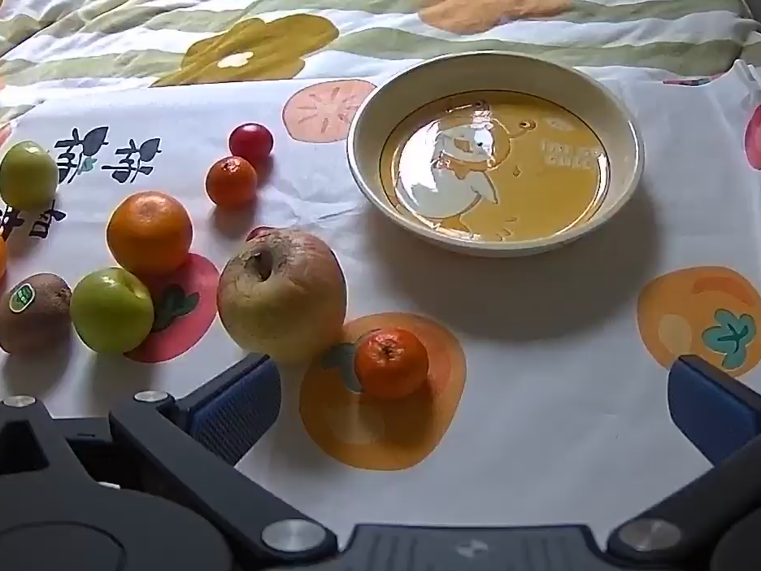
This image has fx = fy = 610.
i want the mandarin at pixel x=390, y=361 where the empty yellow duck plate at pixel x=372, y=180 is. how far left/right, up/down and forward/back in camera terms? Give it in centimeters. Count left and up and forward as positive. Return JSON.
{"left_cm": 2.3, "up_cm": 9.7, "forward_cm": 9.1}
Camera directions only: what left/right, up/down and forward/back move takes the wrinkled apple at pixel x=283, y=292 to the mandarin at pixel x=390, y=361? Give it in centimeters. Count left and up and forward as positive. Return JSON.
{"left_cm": -5.2, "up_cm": -3.6, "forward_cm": 1.2}
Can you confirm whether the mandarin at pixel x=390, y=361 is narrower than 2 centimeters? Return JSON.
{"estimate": false}
